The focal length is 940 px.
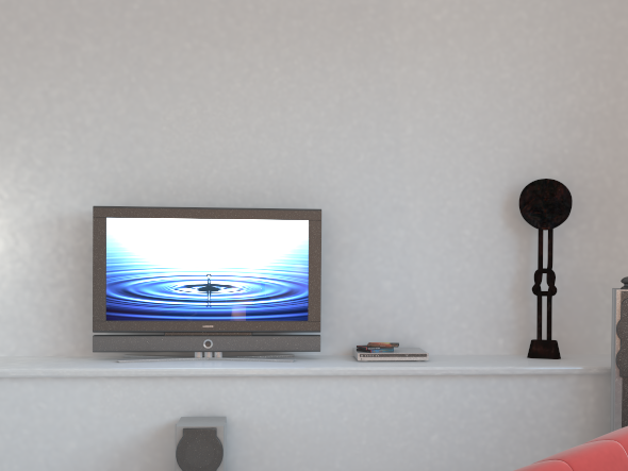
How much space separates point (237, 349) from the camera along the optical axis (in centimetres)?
572

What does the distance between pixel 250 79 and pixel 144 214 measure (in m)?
1.09

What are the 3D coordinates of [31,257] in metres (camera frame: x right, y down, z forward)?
(-1.73, 0.14, 5.92)

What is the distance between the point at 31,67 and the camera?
594cm

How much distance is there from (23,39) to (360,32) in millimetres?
2064

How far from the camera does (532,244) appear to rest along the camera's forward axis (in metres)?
6.07

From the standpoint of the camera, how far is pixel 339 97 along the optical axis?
602 cm

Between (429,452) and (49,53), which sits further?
(49,53)

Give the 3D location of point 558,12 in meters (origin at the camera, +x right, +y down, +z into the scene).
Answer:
(1.59, -1.45, 6.10)

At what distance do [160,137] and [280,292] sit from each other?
1235 millimetres

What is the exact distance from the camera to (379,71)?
6.04 meters

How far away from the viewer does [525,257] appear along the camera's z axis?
606cm

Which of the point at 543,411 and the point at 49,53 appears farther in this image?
the point at 49,53

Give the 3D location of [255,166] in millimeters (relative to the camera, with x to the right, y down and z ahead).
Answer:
(-361, -433, 5994)

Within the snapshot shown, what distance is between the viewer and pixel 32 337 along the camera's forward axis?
5.91 metres

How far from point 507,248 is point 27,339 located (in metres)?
3.07

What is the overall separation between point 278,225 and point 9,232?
166 centimetres

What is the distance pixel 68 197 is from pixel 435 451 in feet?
8.92

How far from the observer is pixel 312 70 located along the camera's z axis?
237 inches

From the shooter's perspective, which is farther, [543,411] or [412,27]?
[412,27]

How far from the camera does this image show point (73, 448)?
5.32 m
